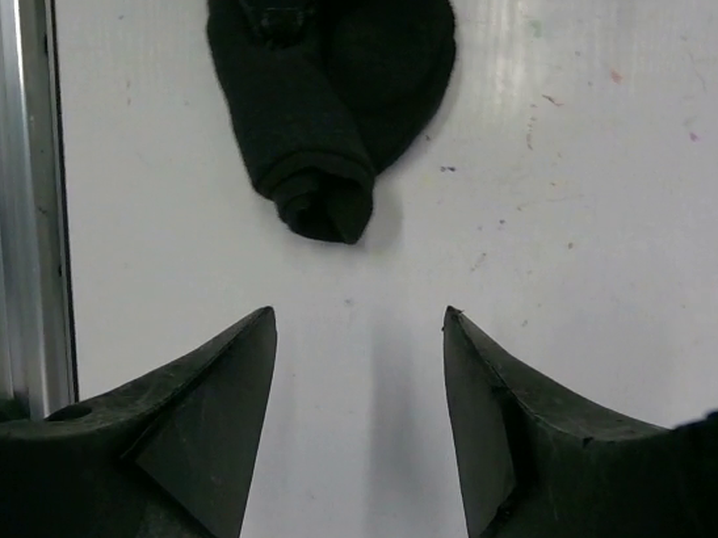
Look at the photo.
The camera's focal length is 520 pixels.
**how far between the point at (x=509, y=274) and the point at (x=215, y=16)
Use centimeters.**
About 16.4 cm

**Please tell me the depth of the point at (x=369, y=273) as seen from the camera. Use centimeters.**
About 23.6 cm

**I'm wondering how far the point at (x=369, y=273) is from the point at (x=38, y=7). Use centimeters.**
About 19.5 cm

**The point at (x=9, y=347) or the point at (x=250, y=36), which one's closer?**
The point at (x=250, y=36)

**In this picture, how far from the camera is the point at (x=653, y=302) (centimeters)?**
About 22.3 cm

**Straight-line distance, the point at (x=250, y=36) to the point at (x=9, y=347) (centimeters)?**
About 19.7 cm

